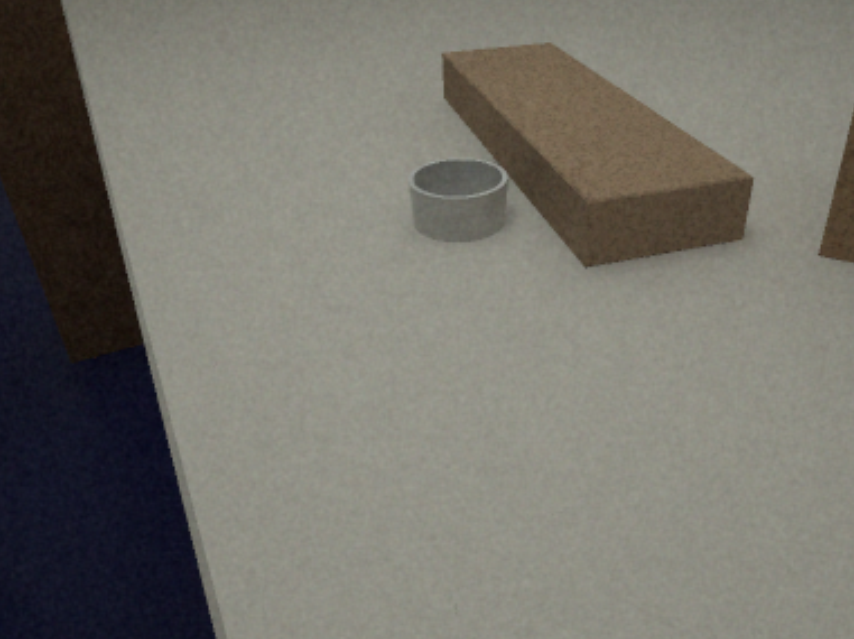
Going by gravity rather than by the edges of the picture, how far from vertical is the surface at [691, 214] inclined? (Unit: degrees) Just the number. 0
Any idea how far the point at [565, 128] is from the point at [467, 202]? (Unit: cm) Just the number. 6
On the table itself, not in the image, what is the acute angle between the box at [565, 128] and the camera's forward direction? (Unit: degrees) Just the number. 11
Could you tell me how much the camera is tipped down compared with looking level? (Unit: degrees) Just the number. 34
